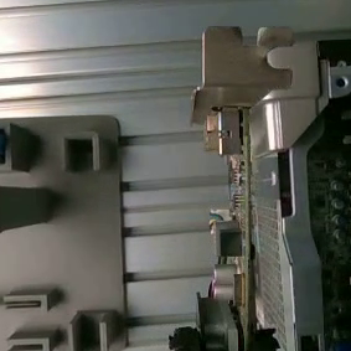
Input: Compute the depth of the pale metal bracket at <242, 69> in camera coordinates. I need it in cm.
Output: About 13.8 cm from the camera.
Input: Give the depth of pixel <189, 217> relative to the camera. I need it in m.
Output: It's 0.427 m away.
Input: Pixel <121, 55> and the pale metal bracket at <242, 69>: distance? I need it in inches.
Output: They're about 12.3 in apart.
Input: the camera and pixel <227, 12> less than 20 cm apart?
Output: No.
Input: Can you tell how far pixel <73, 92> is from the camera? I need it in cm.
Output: 43.5 cm or so.
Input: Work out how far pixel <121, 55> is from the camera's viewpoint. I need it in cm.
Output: Its depth is about 43.5 cm.
